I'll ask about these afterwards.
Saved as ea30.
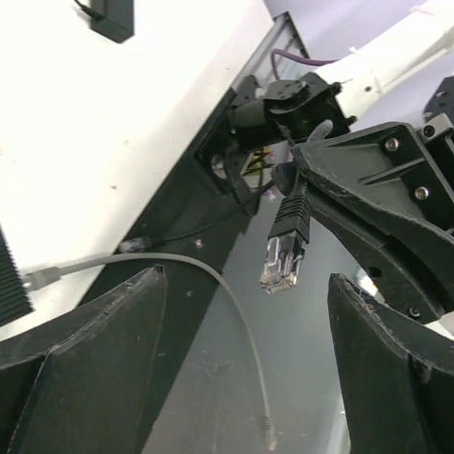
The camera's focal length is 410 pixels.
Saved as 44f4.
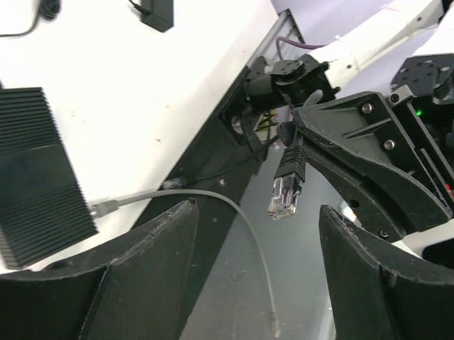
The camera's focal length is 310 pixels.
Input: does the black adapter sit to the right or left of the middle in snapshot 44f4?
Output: Left.
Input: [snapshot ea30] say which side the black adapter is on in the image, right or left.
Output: Left.
